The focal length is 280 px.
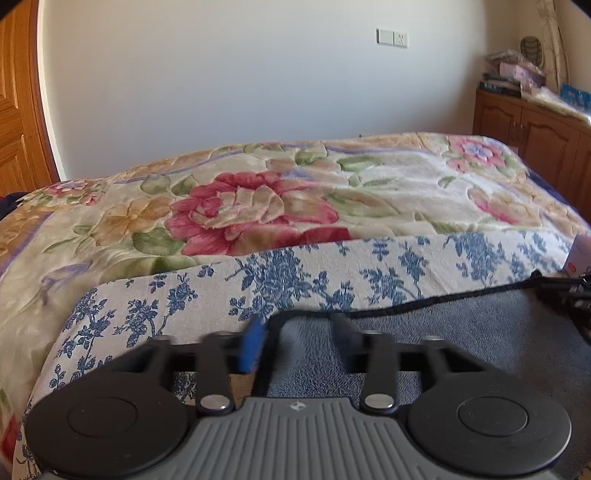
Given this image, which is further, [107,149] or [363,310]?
[107,149]

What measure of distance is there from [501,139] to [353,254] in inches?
58.56

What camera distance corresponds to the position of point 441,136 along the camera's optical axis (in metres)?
0.665

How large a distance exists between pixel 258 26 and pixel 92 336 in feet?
4.454

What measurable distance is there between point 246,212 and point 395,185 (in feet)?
0.861

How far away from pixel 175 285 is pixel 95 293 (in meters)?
0.102

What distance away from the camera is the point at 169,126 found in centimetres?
121.9

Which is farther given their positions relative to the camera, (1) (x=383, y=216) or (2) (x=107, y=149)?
(2) (x=107, y=149)

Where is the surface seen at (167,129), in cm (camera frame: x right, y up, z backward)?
(-64.6, 56.6, -122.5)

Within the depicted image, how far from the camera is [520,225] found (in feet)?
1.119

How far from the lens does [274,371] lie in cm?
15.9

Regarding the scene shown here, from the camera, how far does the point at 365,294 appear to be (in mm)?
228

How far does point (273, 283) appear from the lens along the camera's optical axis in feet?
0.804

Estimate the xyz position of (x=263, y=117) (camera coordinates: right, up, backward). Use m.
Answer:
(-0.158, 0.600, -1.269)

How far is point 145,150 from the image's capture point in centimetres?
126.1

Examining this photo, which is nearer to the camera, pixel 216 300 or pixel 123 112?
pixel 216 300

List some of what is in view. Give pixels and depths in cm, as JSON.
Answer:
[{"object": "dark stitched hem", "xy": [427, 303], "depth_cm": 20.9}, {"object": "switch plate", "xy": [389, 36], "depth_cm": 106.9}]

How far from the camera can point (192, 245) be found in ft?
1.106
